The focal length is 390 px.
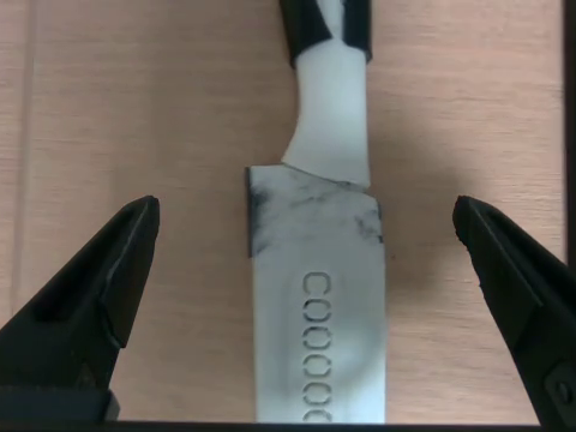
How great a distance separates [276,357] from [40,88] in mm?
142

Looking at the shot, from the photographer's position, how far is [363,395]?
0.447ft

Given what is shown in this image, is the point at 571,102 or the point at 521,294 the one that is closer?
the point at 521,294

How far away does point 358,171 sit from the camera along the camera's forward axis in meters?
0.14

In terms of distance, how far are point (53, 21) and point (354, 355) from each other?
0.587ft

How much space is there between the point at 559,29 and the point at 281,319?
16.1 centimetres

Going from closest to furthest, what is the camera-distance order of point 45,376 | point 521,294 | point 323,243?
point 45,376 → point 521,294 → point 323,243

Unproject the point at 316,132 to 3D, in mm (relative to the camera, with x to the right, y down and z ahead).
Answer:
(10, -29, 139)

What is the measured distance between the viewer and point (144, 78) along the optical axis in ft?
0.52

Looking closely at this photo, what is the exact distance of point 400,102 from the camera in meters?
0.16

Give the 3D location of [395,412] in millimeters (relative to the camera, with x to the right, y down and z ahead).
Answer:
(40, 74, 149)

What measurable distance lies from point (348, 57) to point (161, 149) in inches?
3.15

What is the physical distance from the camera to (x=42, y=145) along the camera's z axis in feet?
0.51

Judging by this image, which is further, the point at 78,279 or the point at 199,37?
the point at 199,37

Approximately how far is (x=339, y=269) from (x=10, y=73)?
154 millimetres

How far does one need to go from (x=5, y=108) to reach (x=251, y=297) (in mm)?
126

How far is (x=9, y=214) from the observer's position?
5.97 inches

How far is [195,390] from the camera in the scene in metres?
0.15

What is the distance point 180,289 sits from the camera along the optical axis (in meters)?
0.15

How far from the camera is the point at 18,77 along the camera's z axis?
15.7 centimetres

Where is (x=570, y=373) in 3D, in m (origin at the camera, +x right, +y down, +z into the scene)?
(0.055, 0.031, 0.077)

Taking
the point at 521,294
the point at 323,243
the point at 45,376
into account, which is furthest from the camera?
the point at 323,243

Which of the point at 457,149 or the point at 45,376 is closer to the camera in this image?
the point at 45,376
